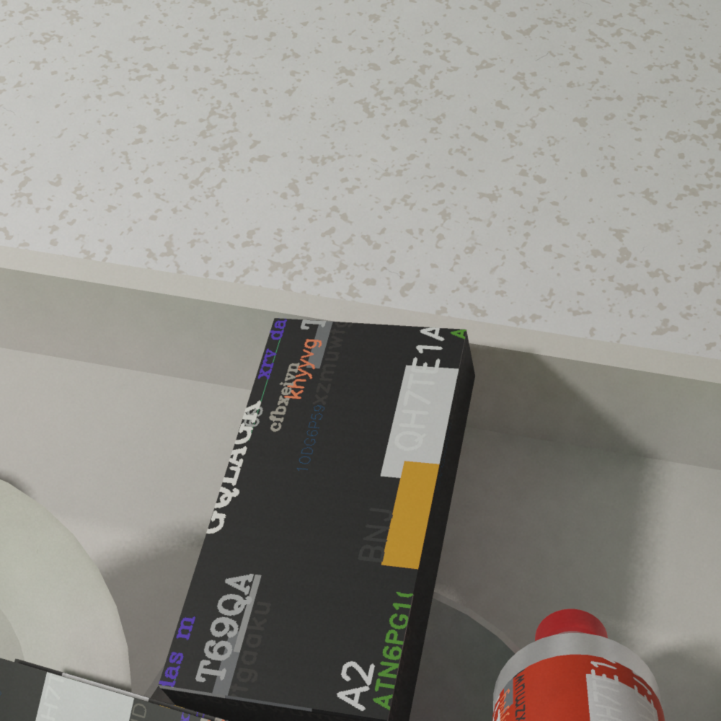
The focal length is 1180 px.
Tell me how far into the scene the box at (326, 528) sits, measured from the camera. Report lengths in millimetres. Roughly is fine.
The box at (326, 528) is at a depth of 480 mm.

Give me the range from the camera to point (368, 526). Report lengths in millimetres. Roughly is fine.
As far as I can tell, point (368, 526) is 477 mm from the camera.

Can you measure the box at (326, 528) to point (22, 717)? Report lengths in millimetres. Roughly is fine.
The direct distance between the box at (326, 528) and point (22, 717) works out to 135 mm.

I'm checking: point (634, 469) further than 300 mm from the camera?
Yes

Depth estimate for point (22, 717), please. Report lengths in millimetres. Roughly is fine.
The depth at point (22, 717) is 437 mm.

Check which of point (244, 363) and point (384, 638) is farther from the camera.
Given point (244, 363) and point (384, 638), the farther one from the lens is point (244, 363).

